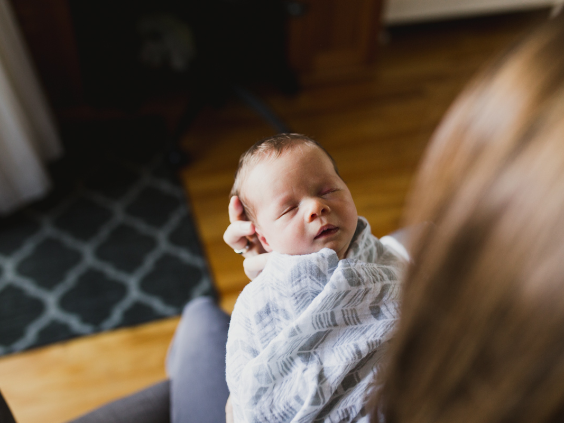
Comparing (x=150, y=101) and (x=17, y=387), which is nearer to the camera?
(x=17, y=387)

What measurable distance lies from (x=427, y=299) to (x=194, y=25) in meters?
1.90

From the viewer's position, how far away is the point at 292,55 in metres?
2.27

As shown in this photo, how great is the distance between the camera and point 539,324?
0.86ft

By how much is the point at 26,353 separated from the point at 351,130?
57.0 inches

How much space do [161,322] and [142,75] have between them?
49.7 inches

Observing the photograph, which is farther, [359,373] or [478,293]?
[359,373]

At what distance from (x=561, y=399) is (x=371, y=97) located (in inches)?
82.4

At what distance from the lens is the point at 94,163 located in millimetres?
1930

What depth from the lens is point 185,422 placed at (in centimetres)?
71

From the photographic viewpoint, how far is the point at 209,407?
0.70 metres

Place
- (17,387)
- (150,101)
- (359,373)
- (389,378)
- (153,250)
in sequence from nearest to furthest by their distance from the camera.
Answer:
(389,378) → (359,373) → (17,387) → (153,250) → (150,101)

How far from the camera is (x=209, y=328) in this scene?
83 centimetres

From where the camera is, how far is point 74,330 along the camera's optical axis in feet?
4.77

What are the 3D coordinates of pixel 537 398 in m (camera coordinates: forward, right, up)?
(0.28, 0.15, -0.11)

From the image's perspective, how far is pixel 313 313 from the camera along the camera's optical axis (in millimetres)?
498

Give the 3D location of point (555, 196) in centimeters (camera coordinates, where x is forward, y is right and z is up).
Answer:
(25, 15, 1)

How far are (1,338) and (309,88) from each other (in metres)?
1.61

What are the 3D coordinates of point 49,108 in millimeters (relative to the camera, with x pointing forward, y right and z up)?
(1938, -937, 418)

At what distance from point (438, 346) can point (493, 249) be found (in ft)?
0.25

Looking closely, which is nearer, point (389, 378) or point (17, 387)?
point (389, 378)

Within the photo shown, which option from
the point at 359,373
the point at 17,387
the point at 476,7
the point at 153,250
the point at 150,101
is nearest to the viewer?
the point at 359,373

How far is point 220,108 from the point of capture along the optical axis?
2.16 metres
